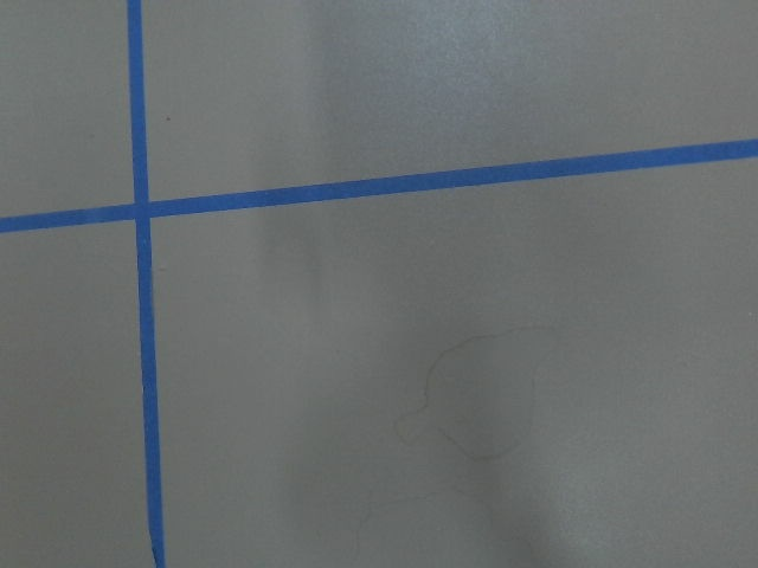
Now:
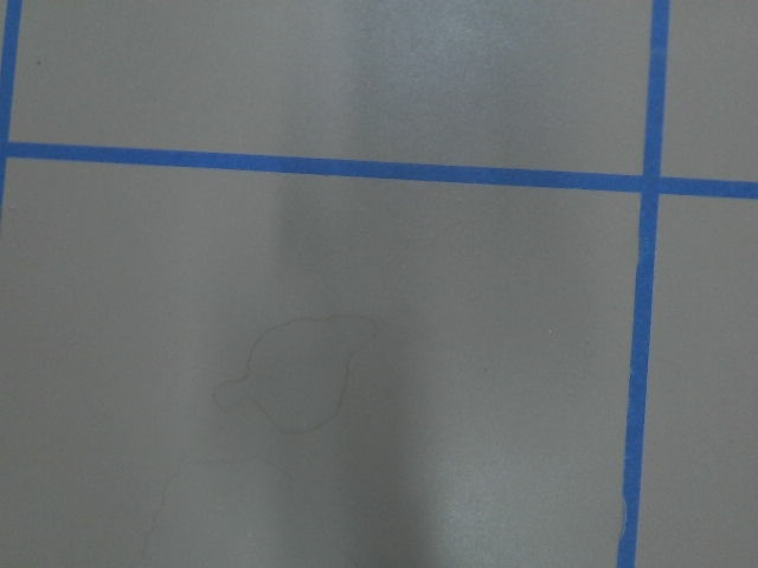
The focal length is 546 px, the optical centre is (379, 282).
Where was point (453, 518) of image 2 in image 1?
[674, 529]
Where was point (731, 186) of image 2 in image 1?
out of view
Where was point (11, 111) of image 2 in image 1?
[147, 172]
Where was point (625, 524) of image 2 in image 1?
out of view
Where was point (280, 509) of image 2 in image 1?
[482, 541]
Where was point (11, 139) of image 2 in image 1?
[151, 199]
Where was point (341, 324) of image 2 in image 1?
[518, 338]
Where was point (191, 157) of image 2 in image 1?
[334, 189]
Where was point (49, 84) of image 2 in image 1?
[180, 139]
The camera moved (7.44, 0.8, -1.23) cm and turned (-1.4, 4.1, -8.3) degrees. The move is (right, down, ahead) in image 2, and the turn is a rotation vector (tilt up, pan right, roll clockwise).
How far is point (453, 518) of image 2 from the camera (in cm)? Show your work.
Match in image 1: (674, 529)
Lens distortion: small
Without the rotation = (674, 529) rotated by (1.4, -4.1, 8.3) degrees = (587, 541)
Parallax in x = 587 - 453 = 134 px
Pixels from centre = 587 - 379 = 208 px
Depth = (focal length · move right - pixels from centre · move ahead) / parallax = (546 · 7.44 - 208 · (-1.23)) / 134 = (4062.24 - (-255.84)) / 134 = 4318.08 / 134 = 32.2 cm
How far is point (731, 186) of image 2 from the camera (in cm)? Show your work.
Match in image 1: out of view, so can't triangulate
Depth ≈ 31.3 cm
